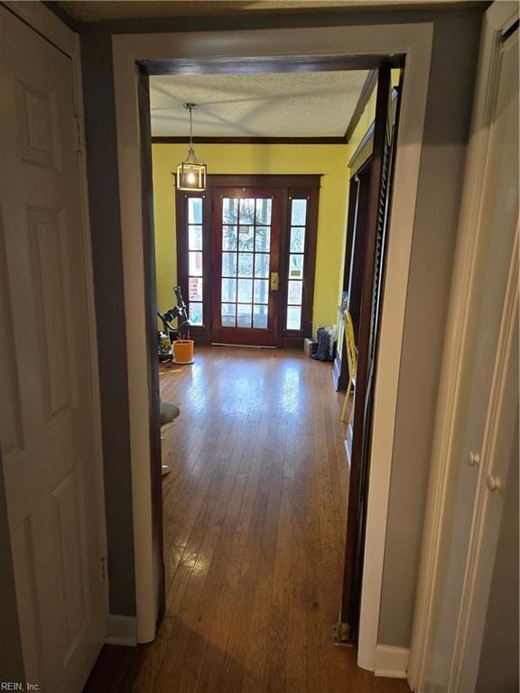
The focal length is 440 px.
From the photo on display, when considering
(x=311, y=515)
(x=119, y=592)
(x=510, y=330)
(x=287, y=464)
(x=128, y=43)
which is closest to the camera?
(x=510, y=330)

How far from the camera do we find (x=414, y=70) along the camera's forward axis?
1223mm

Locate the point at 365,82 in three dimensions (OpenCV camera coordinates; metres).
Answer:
(0.76, -1.91, 3.19)

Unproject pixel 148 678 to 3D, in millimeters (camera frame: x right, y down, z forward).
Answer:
(-401, 1193, 1590)

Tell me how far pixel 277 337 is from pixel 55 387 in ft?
15.8

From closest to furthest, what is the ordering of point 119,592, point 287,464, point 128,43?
1. point 128,43
2. point 119,592
3. point 287,464

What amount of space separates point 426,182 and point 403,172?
75mm

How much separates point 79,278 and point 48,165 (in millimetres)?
340

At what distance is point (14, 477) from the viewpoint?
1.13m

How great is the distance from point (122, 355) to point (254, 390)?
303 cm

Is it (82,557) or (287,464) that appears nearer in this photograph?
(82,557)

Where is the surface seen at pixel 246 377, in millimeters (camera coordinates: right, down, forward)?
(-144, 343, 4875)

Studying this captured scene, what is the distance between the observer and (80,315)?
143 centimetres

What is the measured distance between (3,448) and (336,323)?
4.94m

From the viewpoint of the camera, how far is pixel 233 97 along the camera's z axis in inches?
147

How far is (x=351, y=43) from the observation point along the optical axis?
1.22 metres

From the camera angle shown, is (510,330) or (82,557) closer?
(510,330)

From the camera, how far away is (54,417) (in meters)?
1.32

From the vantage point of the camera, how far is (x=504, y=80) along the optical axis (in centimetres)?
109

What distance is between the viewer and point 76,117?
1329 millimetres

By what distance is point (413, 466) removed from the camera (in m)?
1.49

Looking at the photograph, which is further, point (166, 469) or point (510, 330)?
point (166, 469)

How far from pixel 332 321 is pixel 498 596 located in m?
5.01
